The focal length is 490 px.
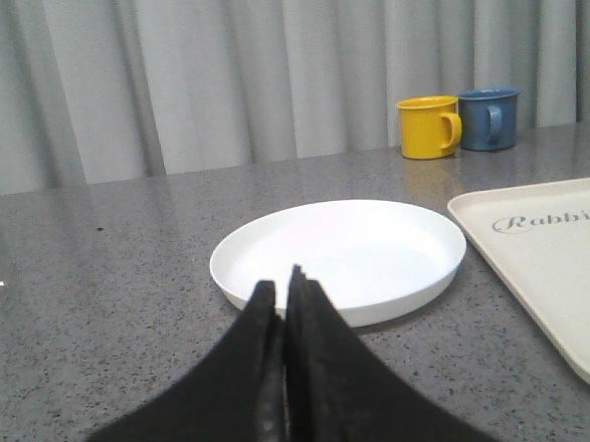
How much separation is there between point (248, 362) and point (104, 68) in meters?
0.671

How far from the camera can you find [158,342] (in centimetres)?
30.9

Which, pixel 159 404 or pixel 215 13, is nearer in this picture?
pixel 159 404

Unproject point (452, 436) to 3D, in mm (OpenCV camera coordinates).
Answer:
(19, 26, 62)

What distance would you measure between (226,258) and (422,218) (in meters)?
0.161

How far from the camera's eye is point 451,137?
59.4cm

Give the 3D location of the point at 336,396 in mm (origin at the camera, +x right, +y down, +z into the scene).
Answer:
(6, 24, 70)

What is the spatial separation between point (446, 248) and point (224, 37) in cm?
44.3

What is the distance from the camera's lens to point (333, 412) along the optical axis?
67mm

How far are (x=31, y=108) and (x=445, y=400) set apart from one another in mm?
677

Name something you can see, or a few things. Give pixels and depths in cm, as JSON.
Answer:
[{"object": "white plate", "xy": [340, 256], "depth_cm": 39.1}]

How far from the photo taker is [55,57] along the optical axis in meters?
0.650

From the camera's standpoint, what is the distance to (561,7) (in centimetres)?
64.6

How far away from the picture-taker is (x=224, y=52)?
65.5cm

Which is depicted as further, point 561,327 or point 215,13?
point 215,13

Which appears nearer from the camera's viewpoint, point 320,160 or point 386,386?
point 386,386

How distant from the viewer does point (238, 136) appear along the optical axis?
2.296 feet

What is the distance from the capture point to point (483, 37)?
66.0cm
